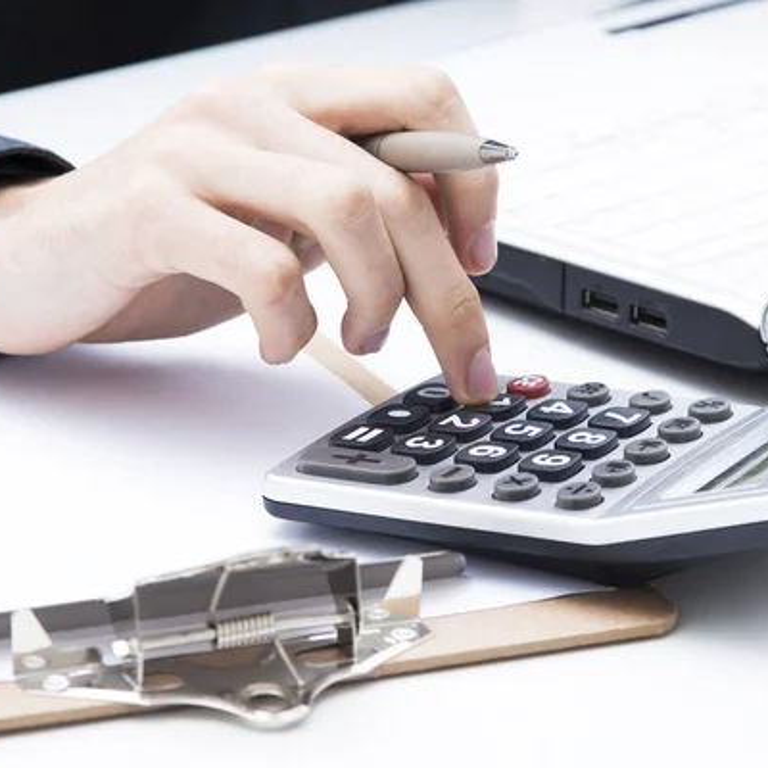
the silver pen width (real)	0.01 m
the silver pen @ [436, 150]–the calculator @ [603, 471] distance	0.10 m
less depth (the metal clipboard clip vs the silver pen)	the metal clipboard clip
